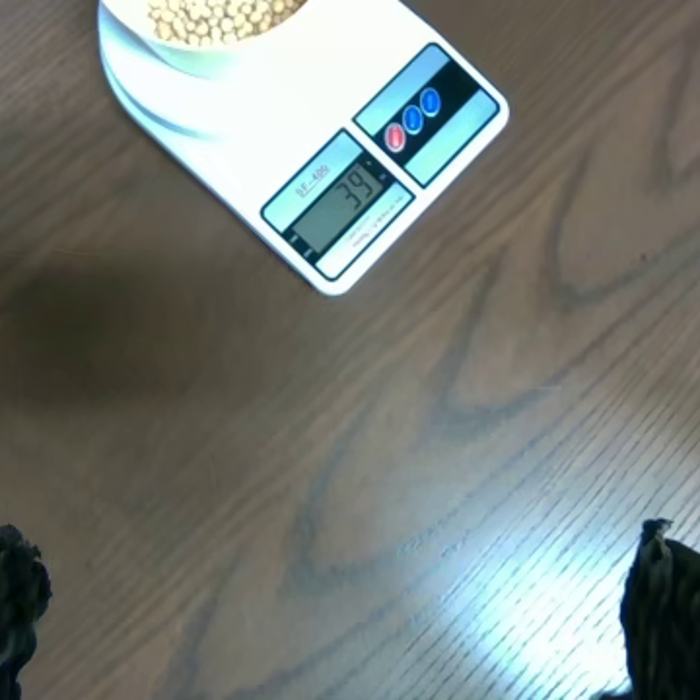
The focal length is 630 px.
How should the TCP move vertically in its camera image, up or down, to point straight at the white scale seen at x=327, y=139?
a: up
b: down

a

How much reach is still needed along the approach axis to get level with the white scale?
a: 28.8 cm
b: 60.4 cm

a

